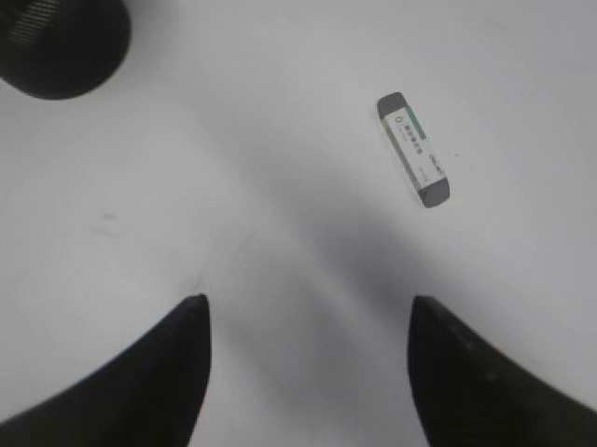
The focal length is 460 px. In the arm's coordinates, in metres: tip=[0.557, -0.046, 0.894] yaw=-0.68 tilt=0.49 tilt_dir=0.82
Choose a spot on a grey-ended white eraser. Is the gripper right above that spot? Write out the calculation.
Grey-ended white eraser: pixel (407, 135)
Where the gripper would land: (295, 301)
Gap right in the image ≈ 0.060 m
Gap up in the image ≈ 0.090 m
Image right, in the arm's axes = (cos(yaw), sin(yaw)) = (cos(-0.68), sin(-0.68)) = (0.778, -0.629)
Image up, in the arm's axes = (-sin(yaw), cos(yaw)) = (0.629, 0.778)
Move = gap right · image right + gap up · image up = 0.060 · (0.778, -0.629) + 0.090 · (0.629, 0.778) = (0.103, 0.032) m
New position = tip + move = (0.557, -0.046) + (0.103, 0.032) = (0.660, -0.014) m
Length of the move = √(0.103² + 0.032²) = 0.108 m
Lined up (within 0.02 m)? 0.108 ≥ 0.02, so no
